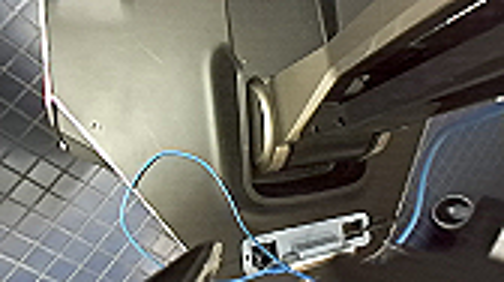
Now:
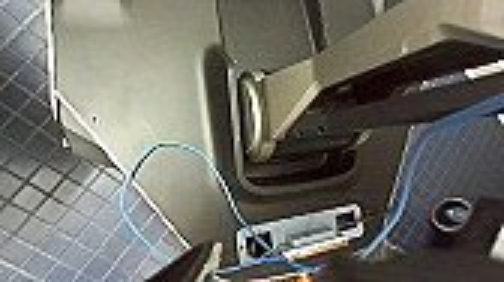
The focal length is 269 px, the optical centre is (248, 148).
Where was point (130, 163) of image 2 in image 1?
[133, 172]
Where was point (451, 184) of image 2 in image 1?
[454, 181]
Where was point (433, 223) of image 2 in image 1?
[433, 220]
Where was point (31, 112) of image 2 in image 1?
[27, 104]
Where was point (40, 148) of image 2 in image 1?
[37, 142]
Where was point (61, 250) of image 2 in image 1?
[61, 244]
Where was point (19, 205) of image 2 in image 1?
[16, 199]
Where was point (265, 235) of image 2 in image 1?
[271, 244]
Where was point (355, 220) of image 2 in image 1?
[361, 229]
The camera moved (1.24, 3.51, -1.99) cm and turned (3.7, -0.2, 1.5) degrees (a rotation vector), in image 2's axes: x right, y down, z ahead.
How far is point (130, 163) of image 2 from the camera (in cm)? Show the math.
Same point in image 1: (133, 172)
Lens distortion: small
Corrected for the turn = (133, 172) rotated by (-3.7, 0.2, -1.5) degrees = (134, 193)
Parallax in y = 193 − 163 = 30 px
Pixels from centre = 193 − 148 = 45 px
Depth = (focal length × move down − pixels from centre × move ahead) / parallax = (269 × 3.51 − 45 × (-1.99)) / 30 = (944.19 − (-89.55)) / 30 = 1033.74 / 30 = 34.5 cm
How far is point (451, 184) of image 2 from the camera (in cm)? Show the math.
Same point in image 1: (454, 181)
Lens distortion: small
Corrected for the turn = (454, 181) rotated by (-3.7, 0.2, -1.5) degrees = (458, 193)
Parallax in y = 193 − 184 = 9 px, too small to triangulate
Depth ≈ 107.2 cm
